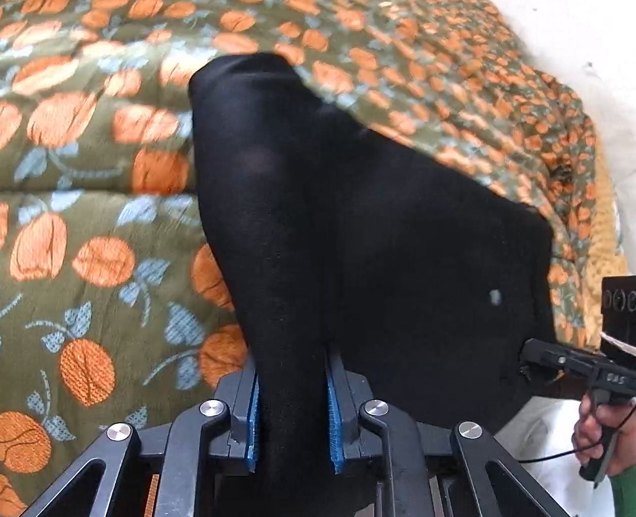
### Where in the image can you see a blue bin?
no blue bin in view

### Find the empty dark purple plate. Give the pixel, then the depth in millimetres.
not in frame

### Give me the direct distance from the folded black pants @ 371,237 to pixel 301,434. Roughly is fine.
approx. 100 mm

